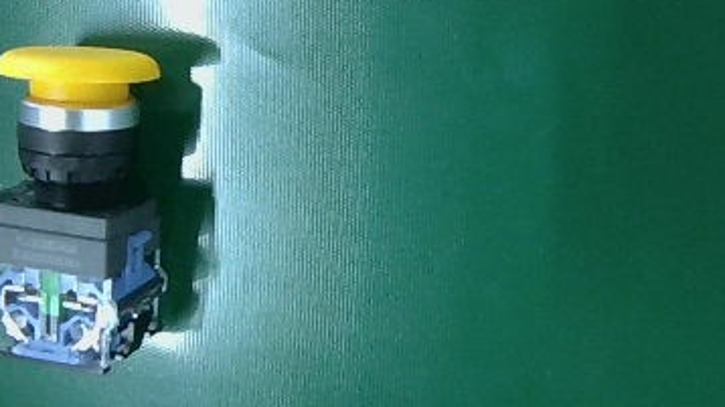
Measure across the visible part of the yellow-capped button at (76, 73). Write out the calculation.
Physical span: about 1.5 cm
Edges: (76, 47), (76, 106)
Span in the image = 106 - 47 = 59 px
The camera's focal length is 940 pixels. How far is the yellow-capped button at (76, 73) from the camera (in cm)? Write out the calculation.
Depth = focal length * physical span / span in the image = 940 * 1.5 / 59 = 23.9 cm
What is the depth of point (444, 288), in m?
0.24
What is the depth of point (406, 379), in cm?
24.2
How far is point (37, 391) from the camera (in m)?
0.27
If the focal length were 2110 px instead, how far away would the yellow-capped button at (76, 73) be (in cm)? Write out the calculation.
Depth = focal length * physical span / span in the image = 2110 * 1.5 / 59 = 53.6 cm
